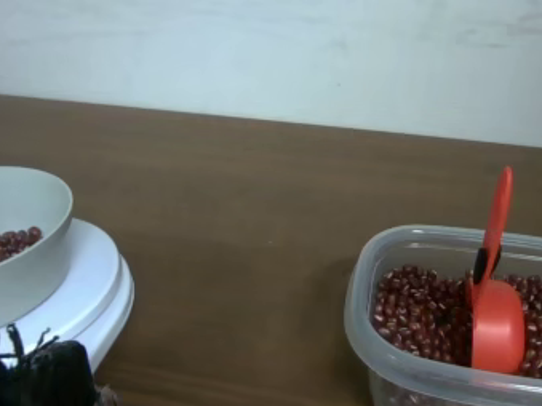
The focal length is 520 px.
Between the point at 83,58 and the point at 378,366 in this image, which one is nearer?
the point at 378,366

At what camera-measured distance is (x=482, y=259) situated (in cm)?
23.0

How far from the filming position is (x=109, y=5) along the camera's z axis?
24.80 inches

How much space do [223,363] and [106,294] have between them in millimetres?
79

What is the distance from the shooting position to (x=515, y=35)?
521mm

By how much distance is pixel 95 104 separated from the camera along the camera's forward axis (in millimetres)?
696

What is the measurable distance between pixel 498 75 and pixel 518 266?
330 millimetres

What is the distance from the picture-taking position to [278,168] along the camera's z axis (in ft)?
1.750

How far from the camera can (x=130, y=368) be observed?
32.1 centimetres

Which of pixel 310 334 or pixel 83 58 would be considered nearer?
pixel 310 334

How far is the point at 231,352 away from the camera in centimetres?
32.8

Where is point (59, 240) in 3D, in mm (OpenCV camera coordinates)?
(-115, 20, 308)

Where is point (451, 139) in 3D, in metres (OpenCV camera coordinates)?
(0.216, -0.075, 0.593)

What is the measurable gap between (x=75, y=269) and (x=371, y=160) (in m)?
0.318

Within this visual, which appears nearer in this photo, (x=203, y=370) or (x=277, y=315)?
(x=203, y=370)

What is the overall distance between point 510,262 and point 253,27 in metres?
0.417

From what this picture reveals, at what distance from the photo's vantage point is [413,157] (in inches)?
21.71
